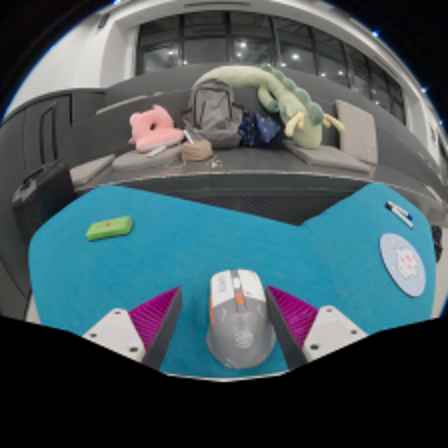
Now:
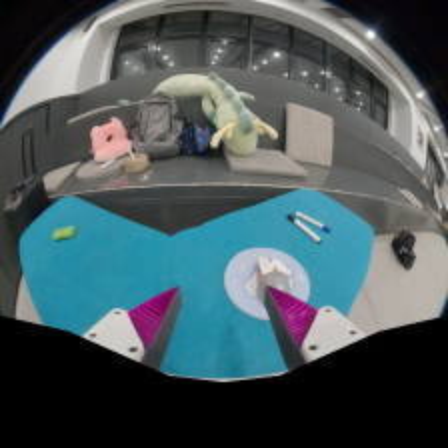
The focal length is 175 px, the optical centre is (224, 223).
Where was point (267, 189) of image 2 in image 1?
[347, 181]
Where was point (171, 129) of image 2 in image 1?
[231, 116]
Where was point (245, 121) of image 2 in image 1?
[315, 111]
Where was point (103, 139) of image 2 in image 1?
[145, 126]
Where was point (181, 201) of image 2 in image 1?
[265, 191]
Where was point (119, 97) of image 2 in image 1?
[153, 90]
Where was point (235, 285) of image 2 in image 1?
[393, 270]
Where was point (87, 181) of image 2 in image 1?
[130, 169]
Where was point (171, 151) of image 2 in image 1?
[233, 140]
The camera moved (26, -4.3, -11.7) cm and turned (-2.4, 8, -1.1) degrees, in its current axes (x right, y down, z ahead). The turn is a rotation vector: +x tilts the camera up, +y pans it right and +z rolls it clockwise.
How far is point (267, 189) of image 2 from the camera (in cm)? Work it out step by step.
In image 1: (347, 181)
Lens distortion: too large to triangulate
Estimated depth: about 78.6 cm
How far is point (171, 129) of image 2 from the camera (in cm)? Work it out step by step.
In image 1: (231, 116)
Lens distortion: too large to triangulate
Estimated depth: about 93.3 cm
